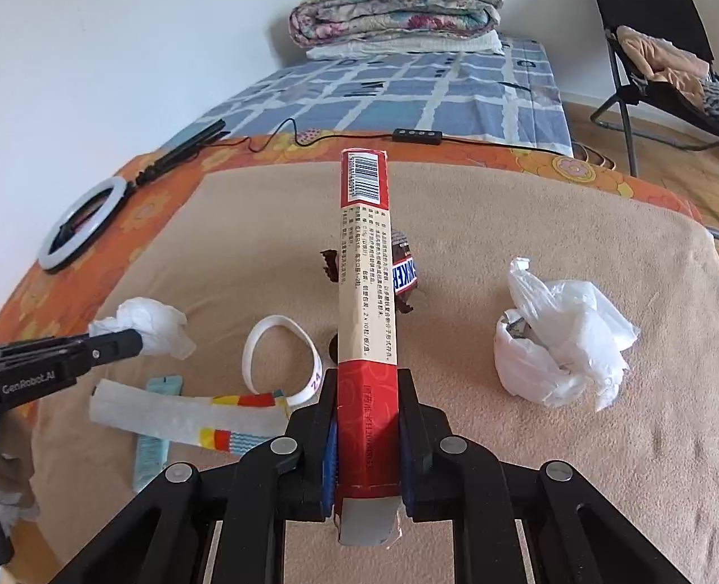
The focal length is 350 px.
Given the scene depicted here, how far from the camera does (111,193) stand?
19.85 inches

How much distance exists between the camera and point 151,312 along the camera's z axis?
20.4 cm

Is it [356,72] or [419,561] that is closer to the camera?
[419,561]

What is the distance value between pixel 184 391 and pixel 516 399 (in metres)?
0.240

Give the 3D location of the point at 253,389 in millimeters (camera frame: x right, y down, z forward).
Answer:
(-75, 69, 230)

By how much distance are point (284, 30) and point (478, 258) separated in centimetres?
137.0

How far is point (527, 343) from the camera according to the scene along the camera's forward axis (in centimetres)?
17.6

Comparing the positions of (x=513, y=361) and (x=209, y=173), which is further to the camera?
(x=209, y=173)

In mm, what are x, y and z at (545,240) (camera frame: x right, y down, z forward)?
(163, -45, 270)

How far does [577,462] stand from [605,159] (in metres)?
1.151

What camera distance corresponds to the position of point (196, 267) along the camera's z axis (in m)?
0.331

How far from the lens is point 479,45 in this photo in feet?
2.816

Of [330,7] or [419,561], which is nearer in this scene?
[419,561]

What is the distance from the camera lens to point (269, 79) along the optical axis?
1.038 metres

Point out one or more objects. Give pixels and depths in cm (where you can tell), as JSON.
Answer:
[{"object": "long red carton", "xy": [367, 276], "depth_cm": 11.3}, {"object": "colourful paper strip", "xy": [190, 417], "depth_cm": 20.2}, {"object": "wad", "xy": [150, 327], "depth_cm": 20.2}, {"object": "crumpled white plastic bag", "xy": [561, 350], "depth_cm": 16.6}, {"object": "black chair", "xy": [655, 8]}]

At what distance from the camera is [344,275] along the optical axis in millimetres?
115

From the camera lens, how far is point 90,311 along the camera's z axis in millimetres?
346

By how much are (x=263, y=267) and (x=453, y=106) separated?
1.581ft
